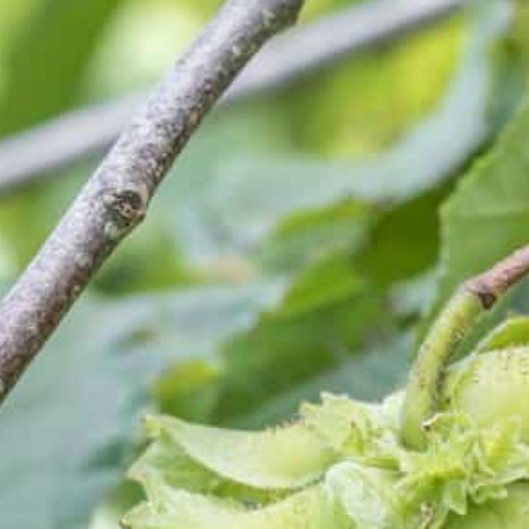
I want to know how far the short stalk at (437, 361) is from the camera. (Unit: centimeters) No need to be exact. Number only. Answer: 22
